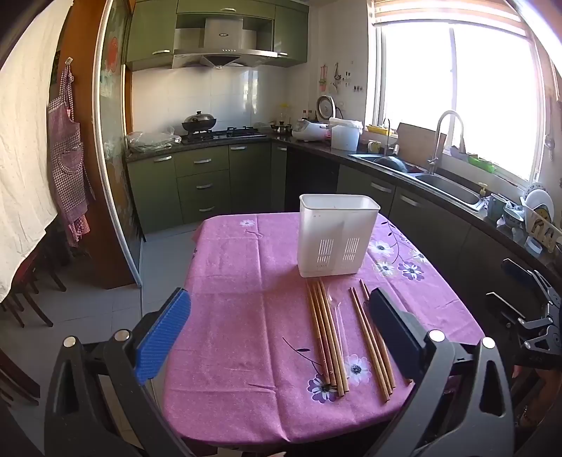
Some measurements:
The camera's distance to point [386, 205] comes out to 963 mm.
Of point [188, 381] and point [403, 207], the more distant from the viewpoint is point [403, 207].
Point [272, 179] lies at a distance from point [188, 381] of about 1921 mm.
In camera coordinates, point [373, 152] has a depth of 1381 mm.
In this photo, of point [193, 119] and point [330, 315], the more distant one is point [193, 119].
Point [272, 179] is at a depth of 2016 mm.
